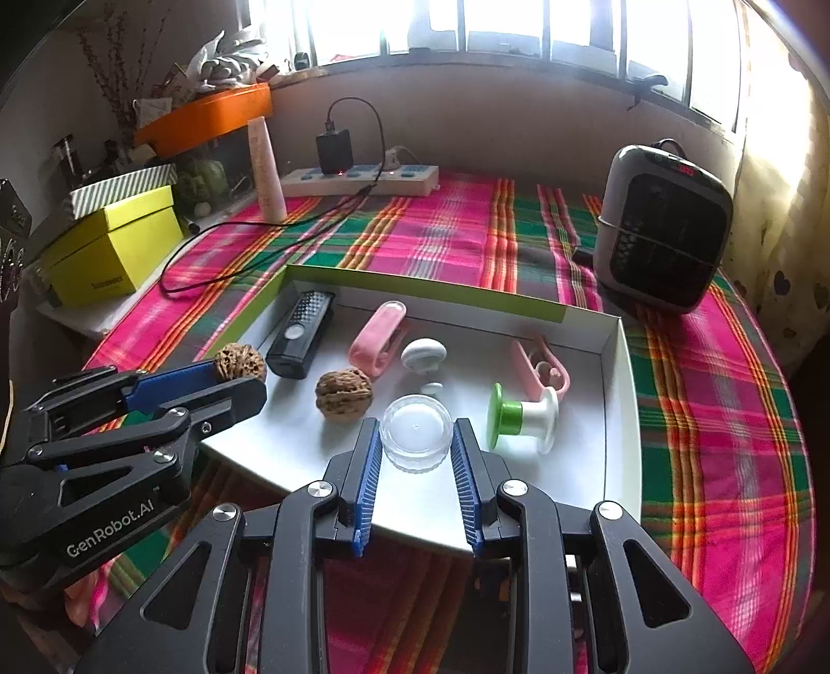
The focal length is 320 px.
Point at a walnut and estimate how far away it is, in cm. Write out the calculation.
Pixel: (344, 392)
Edges: (316, 400), (372, 391)
Span in the image = sqrt((372 - 316)^2 + (400 - 391)^2) = 57 px
Real span ≈ 2.9 cm
Depth = focal length * real span / span in the image = 320 * 2.9 / 57 = 16.3 cm
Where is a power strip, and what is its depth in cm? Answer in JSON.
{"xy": [413, 179], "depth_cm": 37.4}
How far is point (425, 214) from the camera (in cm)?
34.4
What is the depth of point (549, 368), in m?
0.170
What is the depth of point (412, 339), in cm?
21.0
